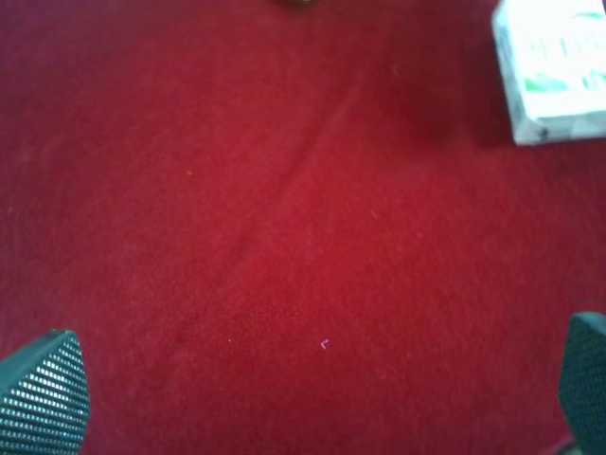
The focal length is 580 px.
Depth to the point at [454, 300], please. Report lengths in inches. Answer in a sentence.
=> Relative to the camera, the point at [454, 300] sits at a depth of 15.1 inches.
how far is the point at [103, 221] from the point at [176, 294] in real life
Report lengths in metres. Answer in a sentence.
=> The distance separating the point at [176, 294] and the point at [103, 221] is roughly 0.084 metres.
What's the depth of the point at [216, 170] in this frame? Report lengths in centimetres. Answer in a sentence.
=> The range from the camera to the point at [216, 170] is 43.9 centimetres.
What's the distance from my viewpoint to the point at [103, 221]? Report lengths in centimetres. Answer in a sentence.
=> The point at [103, 221] sits 43.8 centimetres from the camera.
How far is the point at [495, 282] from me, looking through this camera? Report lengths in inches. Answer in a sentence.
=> In this image, the depth of the point at [495, 282] is roughly 15.1 inches.
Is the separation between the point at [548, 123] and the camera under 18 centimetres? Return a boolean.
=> false
